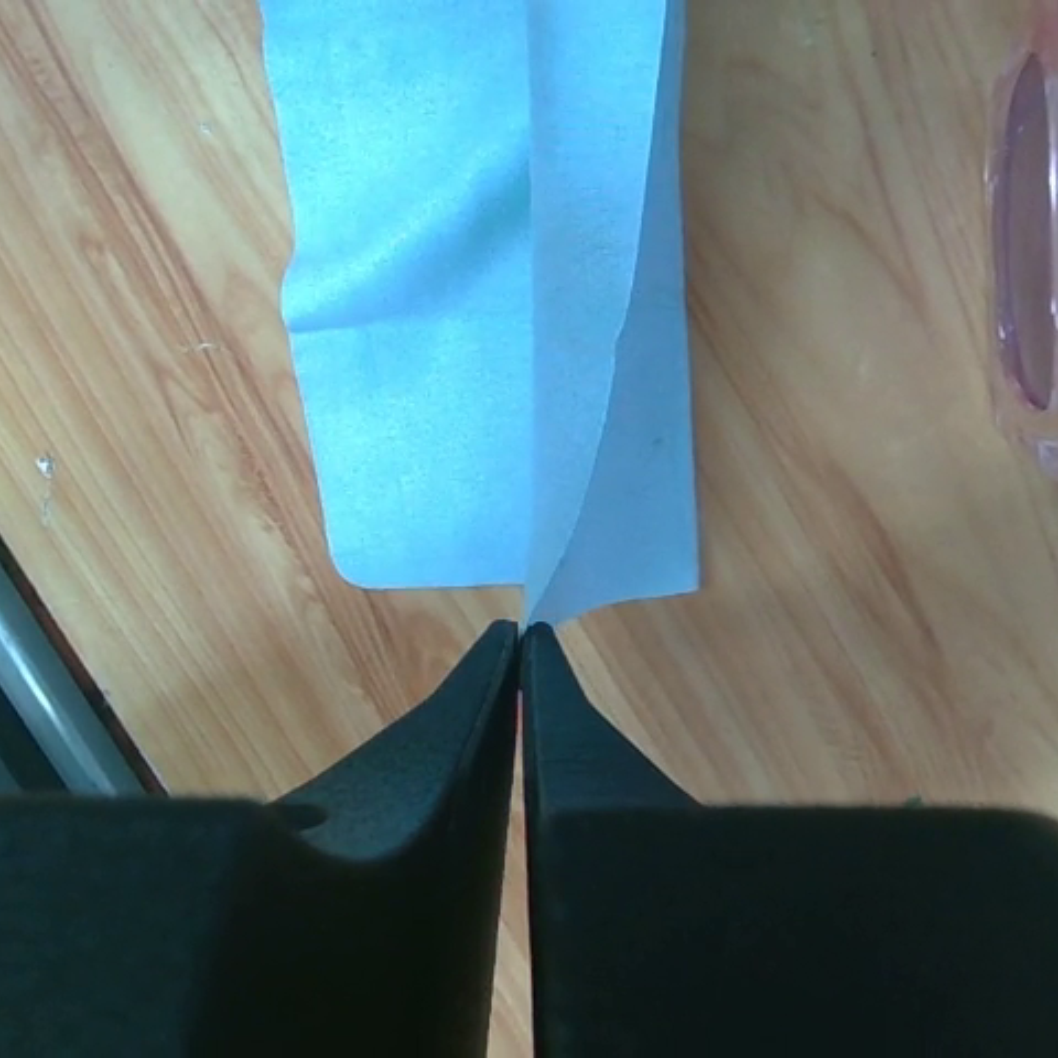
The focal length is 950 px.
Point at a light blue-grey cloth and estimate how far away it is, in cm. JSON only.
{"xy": [483, 303], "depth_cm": 17.5}
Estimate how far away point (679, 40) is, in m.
0.15
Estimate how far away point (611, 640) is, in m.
0.19
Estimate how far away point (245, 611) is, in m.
0.20
